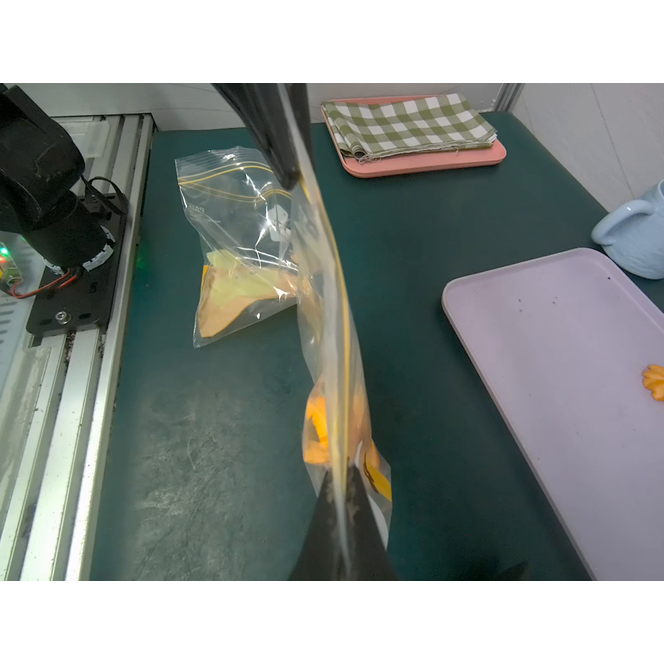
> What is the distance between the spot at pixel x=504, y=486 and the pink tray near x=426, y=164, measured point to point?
455 mm
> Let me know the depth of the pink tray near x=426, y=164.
471 mm
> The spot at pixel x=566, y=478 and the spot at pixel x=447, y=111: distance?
624 mm
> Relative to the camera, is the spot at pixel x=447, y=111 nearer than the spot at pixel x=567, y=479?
No
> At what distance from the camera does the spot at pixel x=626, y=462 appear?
269 mm
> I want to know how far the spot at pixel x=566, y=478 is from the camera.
259 mm
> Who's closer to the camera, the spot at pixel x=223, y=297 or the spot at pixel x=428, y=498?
The spot at pixel x=428, y=498
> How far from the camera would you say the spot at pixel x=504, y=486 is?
255 mm
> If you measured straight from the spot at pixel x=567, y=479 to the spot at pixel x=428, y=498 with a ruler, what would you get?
135 mm
